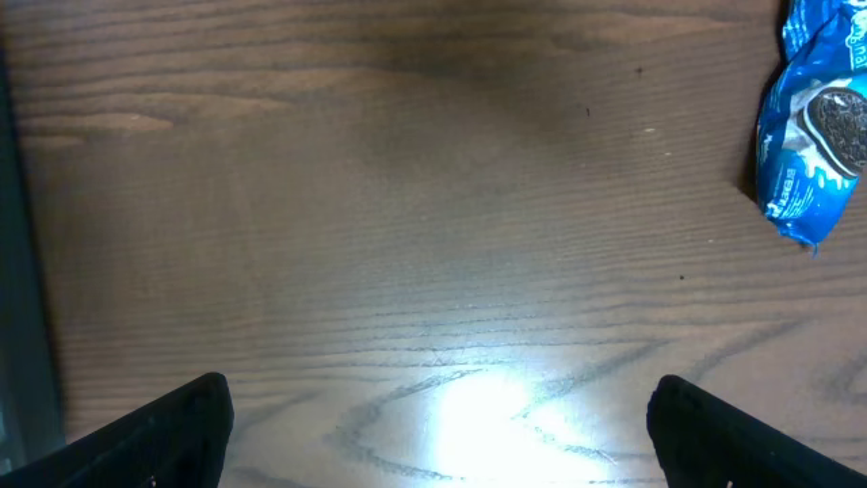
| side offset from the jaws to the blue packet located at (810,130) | right: 206 mm |
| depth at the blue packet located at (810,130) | 239 mm |
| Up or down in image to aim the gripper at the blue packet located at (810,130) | up |
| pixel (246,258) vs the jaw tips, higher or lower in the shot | higher |
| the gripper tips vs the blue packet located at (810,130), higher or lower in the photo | lower |
